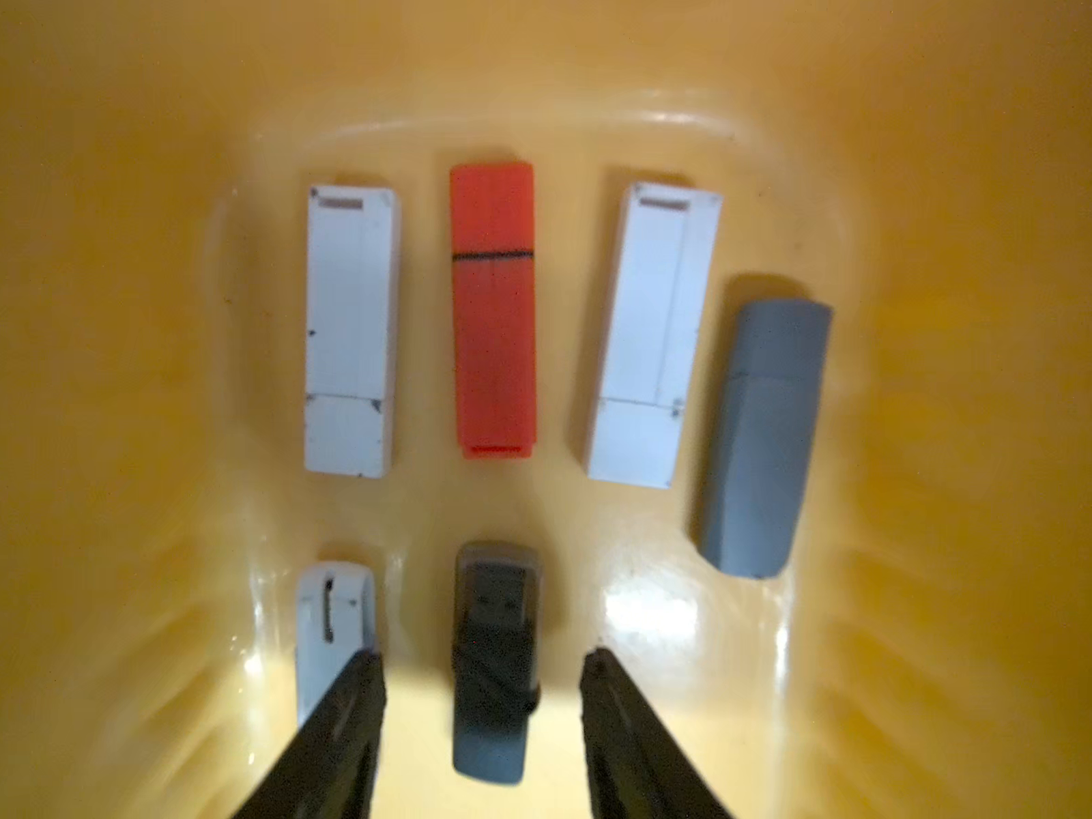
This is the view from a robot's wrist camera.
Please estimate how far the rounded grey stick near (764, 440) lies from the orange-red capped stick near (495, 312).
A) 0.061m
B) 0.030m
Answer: A
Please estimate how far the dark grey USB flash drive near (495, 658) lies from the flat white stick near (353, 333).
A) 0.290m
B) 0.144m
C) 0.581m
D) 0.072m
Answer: D
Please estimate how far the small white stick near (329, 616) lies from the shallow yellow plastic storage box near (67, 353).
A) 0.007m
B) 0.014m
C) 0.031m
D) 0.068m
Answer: D
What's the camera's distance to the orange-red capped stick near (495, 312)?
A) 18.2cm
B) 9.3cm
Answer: B
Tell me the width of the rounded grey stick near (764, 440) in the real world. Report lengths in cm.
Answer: 2.0cm.
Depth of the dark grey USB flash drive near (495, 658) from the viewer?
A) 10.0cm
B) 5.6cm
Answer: A
